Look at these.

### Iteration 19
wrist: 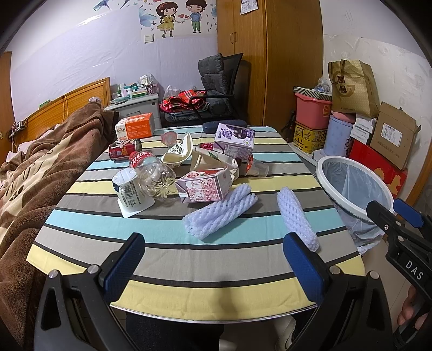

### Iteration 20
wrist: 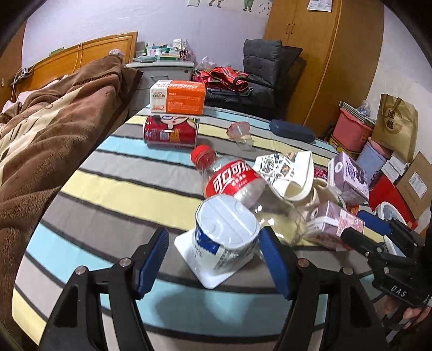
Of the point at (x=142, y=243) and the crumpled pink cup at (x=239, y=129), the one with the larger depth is the crumpled pink cup at (x=239, y=129).
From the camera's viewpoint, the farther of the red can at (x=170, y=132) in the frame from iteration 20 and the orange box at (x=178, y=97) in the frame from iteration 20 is the orange box.
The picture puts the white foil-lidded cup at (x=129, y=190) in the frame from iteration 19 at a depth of 0.223 metres.
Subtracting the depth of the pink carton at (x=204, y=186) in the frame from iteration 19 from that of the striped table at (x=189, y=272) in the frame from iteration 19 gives -0.050 metres.
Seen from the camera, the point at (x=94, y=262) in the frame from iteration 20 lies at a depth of 0.115 metres.
